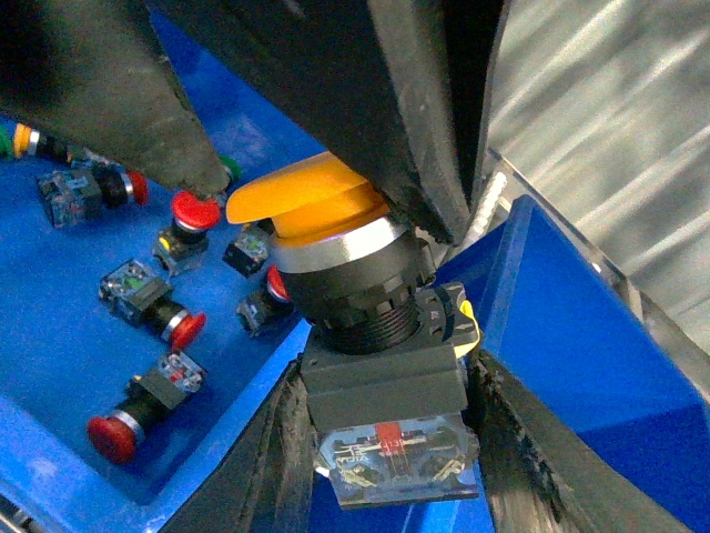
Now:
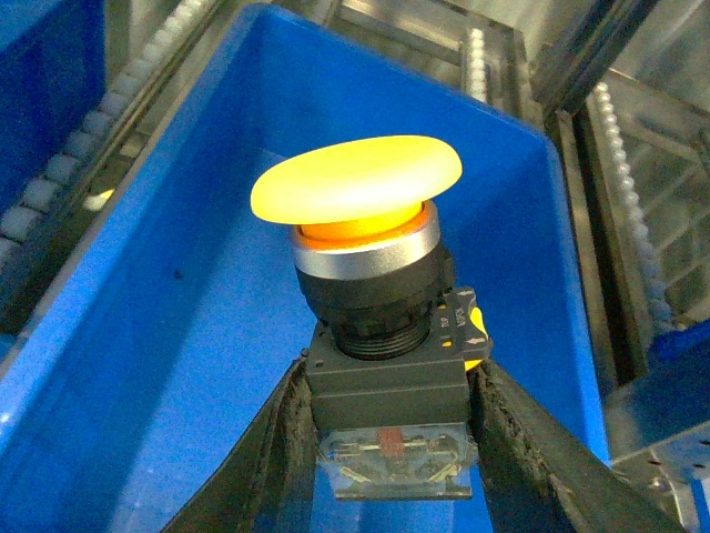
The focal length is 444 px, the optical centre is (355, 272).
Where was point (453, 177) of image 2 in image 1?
moved
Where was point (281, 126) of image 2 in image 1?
hidden
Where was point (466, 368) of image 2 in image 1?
on the gripper
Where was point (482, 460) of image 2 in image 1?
on the gripper
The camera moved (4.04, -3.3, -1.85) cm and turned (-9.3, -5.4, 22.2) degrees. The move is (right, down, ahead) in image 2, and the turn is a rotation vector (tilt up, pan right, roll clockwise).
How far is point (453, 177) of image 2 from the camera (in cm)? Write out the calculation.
Match in image 1: it moved, so can't triangulate
Estimated depth ≈ 8.0 cm
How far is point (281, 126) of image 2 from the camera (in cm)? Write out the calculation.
Match in image 1: hidden, so can't triangulate
Estimated depth ≈ 52.0 cm
